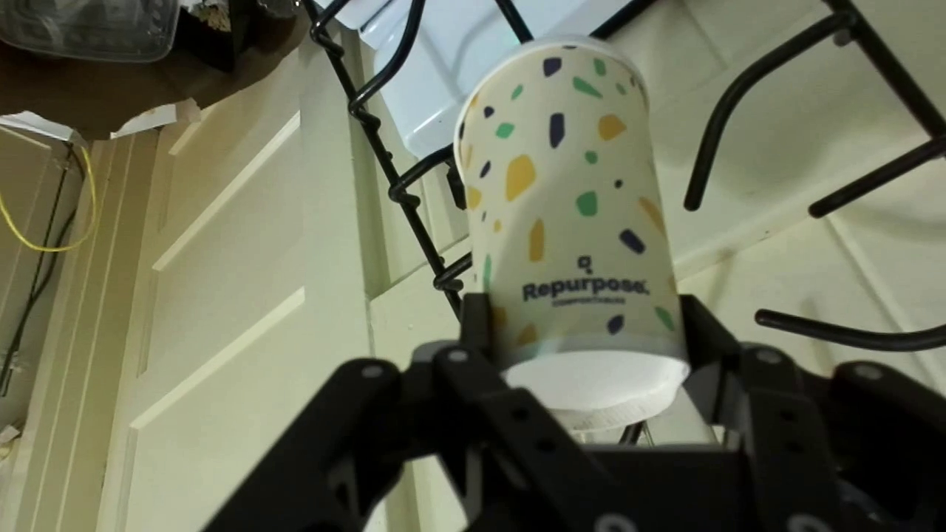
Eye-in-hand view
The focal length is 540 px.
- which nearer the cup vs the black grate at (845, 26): The cup.
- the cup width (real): 58 millimeters.
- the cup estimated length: 128 millimeters.
